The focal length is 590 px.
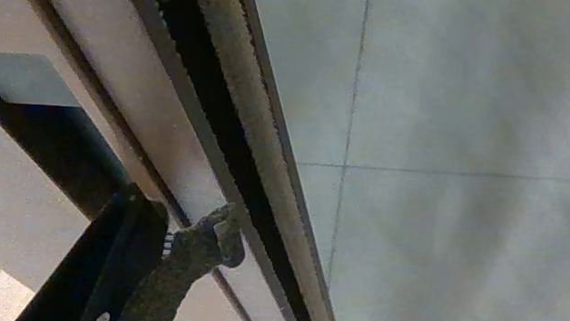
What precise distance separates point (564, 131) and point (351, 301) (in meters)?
0.608

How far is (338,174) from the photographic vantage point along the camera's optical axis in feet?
4.197

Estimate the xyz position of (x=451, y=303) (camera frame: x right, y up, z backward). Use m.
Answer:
(0.328, -0.282, -1.083)

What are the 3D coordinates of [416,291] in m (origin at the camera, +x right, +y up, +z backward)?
(0.262, -0.262, -1.108)

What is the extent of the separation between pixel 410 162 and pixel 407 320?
356 millimetres

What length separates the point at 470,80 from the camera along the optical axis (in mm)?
1336

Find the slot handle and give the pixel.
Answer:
[43, 134]

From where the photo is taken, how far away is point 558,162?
3.883 ft

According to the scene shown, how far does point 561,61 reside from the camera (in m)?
1.314

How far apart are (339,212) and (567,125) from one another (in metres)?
0.550

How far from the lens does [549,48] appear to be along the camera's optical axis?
4.393ft

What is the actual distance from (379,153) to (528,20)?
1.750ft

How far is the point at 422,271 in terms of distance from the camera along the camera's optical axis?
1.127 metres

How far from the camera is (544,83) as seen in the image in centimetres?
129.2

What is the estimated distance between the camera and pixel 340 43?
1.472 m
